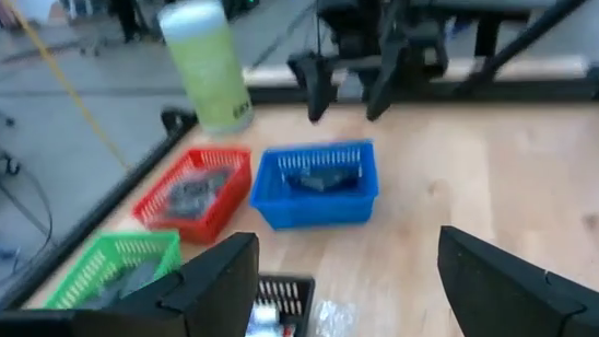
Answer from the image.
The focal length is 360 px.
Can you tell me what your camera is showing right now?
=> A light wooden table holds several colourful plastic bins, with a green cylindrical object and dark equipment behind them and black gripper fingers in the foreground.
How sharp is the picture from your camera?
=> Quite blurry
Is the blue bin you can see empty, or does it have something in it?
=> It has something dark in it
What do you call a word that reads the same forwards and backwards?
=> A palindrome
Would you say the surface at (319, 224) sits under 74 centimeters away from the camera?
=> yes
